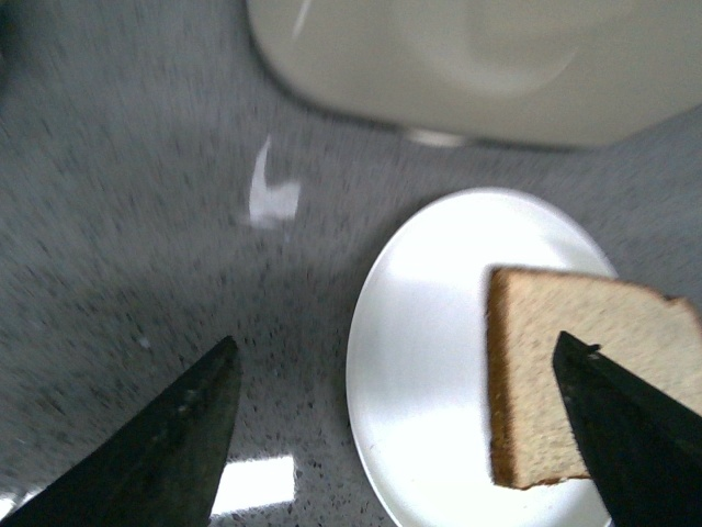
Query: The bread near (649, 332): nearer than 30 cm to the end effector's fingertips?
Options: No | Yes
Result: Yes
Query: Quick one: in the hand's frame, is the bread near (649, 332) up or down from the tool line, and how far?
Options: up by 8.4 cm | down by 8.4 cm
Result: down by 8.4 cm
